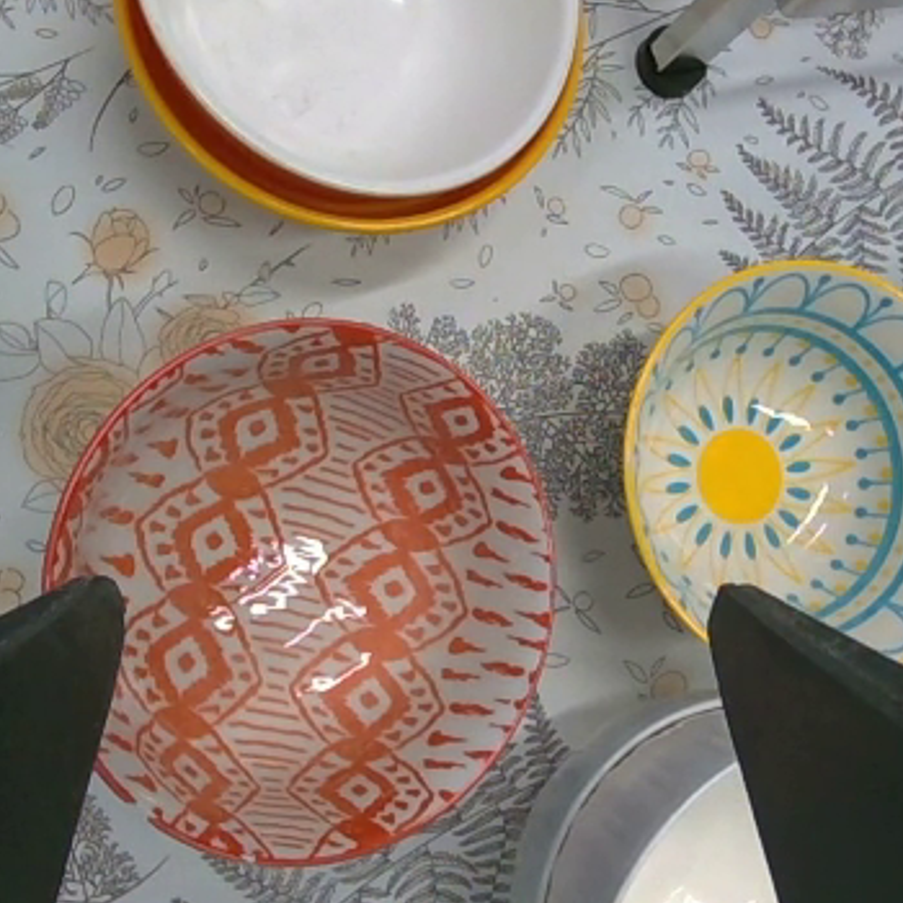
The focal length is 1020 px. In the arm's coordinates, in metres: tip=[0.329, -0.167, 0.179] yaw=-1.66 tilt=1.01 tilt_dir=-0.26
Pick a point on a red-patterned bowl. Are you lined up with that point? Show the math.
Red-patterned bowl: at (308, 504)
Where the gripper would land if it went straight down: (299, 597)
Gap right in the image ≈ 0.001 m
Gap up in the image ≈ 0.024 m
Image right, in the arm's axes = (cos(yaw), sin(yaw)) = (cos(-1.66), sin(-1.66)) = (-0.089, -0.996)
Image up, in the arm's axes = (-sin(yaw), cos(yaw)) = (0.996, -0.089)
Move = gap right × image right + gap up × image up = 0.001 × (-0.089, -0.996) + 0.024 × (0.996, -0.089) = (0.024, -0.003) m
New position = tip + move = (0.329, -0.167) + (0.024, -0.003) = (0.353, -0.170) m
Distance to move = √(0.024² + (-0.003)²) = 0.024 m
Lined up (within 0.02 m)? 0.024 ≥ 0.02, so no
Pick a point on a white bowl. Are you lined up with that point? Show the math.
White bowl: at (367, 9)
Where the gripper would land if it went straight down: (299, 597)
Gap right in the image ≈ 0.017 m
Gap up in the image ≈ 0.170 m
Image right, in the arm's axes = (cos(yaw), sin(yaw)) = (cos(-1.66), sin(-1.66)) = (-0.089, -0.996)
Image up, in the arm's axes = (-sin(yaw), cos(yaw)) = (0.996, -0.089)
Move = gap right × image right + gap up × image up = 0.017 × (-0.089, -0.996) + 0.170 × (0.996, -0.089) = (0.168, -0.032) m
New position = tip + move = (0.329, -0.167) + (0.168, -0.032) = (0.497, -0.199) m
Distance to move = √(0.168² + (-0.032)²) = 0.171 m
Lined up (within 0.02 m)? 0.171 ≥ 0.02, so no
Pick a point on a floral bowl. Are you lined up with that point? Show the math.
Floral bowl: at (808, 419)
Where the gripper would land if it went straight down: (299, 597)
Gap right in the image ≈ 0.169 m
Gap up in the image ≈ 0.059 m
Image right, in the arm's axes = (cos(yaw), sin(yaw)) = (cos(-1.66), sin(-1.66)) = (-0.089, -0.996)
Image up, in the arm's axes = (-sin(yaw), cos(yaw)) = (0.996, -0.089)
Move = gap right × image right + gap up × image up = 0.169 × (-0.089, -0.996) + 0.059 × (0.996, -0.089) = (0.044, -0.174) m
New position = tip + move = (0.329, -0.167) + (0.044, -0.174) = (0.373, -0.341) m
Distance to move = √(0.044² + (-0.174)²) = 0.179 m
Lined up (within 0.02 m)? 0.179 ≥ 0.02, so no
